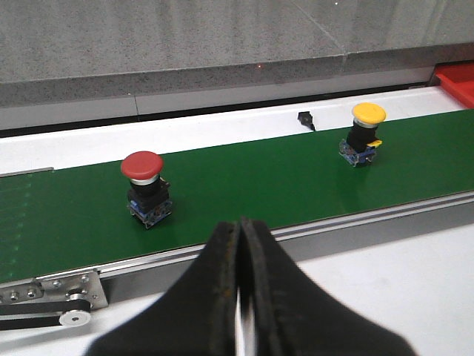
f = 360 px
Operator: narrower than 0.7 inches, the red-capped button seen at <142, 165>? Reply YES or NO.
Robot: NO.
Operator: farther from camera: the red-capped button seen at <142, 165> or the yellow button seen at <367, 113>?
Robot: Probably the yellow button.
